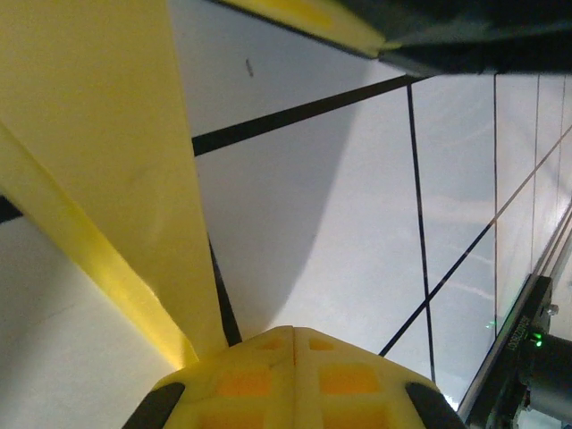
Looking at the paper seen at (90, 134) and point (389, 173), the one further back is point (389, 173).
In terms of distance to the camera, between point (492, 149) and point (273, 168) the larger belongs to point (492, 149).
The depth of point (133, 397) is 2.8 inches.
